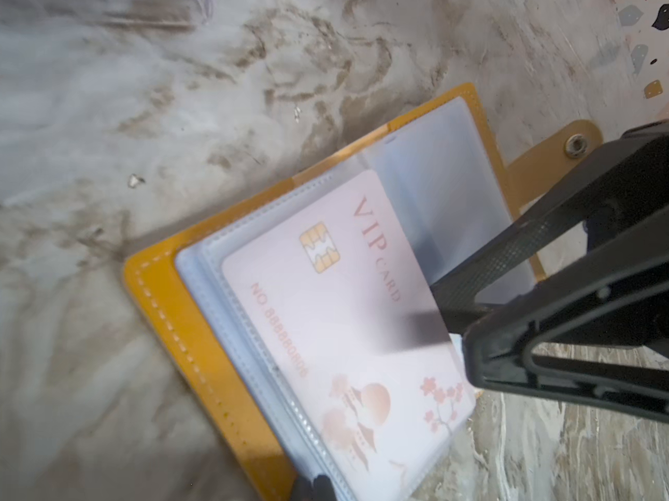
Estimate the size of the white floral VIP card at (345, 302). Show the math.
Real span ≈ 8.6 cm
Edges: (294, 214), (435, 456)
Span in the image = √((435 - 294)² + (456 - 214)²) = 280 px
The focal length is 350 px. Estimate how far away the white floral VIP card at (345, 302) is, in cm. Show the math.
Depth = focal length × real span / span in the image = 350 × 8.6 / 280 = 10.8 cm
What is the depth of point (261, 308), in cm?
9.1
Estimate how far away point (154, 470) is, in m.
0.082
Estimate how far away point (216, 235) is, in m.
0.088
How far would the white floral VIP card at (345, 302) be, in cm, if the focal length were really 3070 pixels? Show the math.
Depth = focal length × real span / span in the image = 3070 × 8.6 / 280 = 94.3 cm
